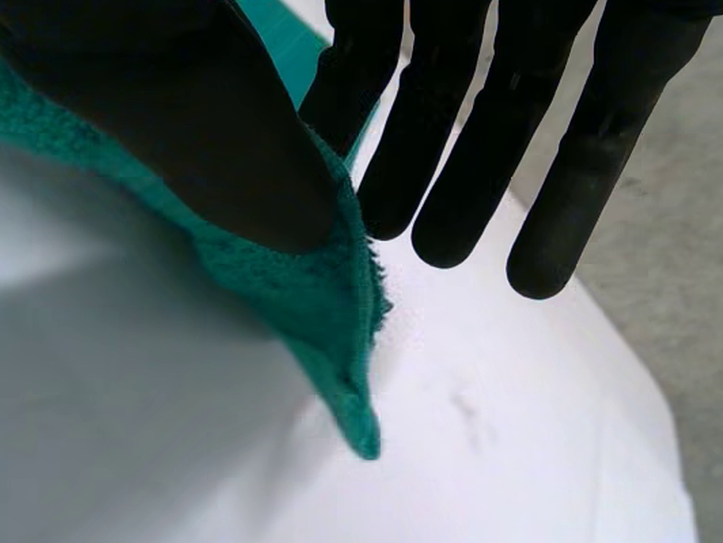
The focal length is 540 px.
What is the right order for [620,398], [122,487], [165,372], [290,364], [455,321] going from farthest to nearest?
1. [620,398]
2. [455,321]
3. [290,364]
4. [165,372]
5. [122,487]

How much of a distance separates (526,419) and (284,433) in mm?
186

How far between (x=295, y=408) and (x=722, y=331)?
55.6 centimetres

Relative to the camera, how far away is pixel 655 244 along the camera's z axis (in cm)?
57.2

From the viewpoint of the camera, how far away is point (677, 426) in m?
0.619

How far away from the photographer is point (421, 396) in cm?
26.3

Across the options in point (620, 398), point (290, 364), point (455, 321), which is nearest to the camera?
point (290, 364)

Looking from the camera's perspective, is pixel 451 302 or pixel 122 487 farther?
pixel 451 302

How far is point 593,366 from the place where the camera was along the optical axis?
18.65 inches

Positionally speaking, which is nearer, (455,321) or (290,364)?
(290,364)

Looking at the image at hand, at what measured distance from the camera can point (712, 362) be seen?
1.906 feet

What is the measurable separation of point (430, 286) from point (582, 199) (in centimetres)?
21.7

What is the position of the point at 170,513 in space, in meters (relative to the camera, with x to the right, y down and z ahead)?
(-0.054, 0.068, 0.150)

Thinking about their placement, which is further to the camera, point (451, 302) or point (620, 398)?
point (620, 398)

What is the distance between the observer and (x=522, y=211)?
61.0cm

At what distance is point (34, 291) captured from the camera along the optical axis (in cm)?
15.9

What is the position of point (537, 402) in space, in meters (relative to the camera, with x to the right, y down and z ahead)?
(0.116, 0.086, 0.348)

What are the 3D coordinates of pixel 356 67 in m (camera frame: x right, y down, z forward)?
(-0.001, -0.050, 0.131)

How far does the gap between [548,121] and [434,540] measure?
1.611 ft

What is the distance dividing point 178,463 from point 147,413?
0.018 metres

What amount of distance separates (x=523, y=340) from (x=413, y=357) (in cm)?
14.7

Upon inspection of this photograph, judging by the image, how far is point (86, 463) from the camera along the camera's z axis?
14.2 centimetres

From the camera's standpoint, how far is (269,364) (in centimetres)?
20.6
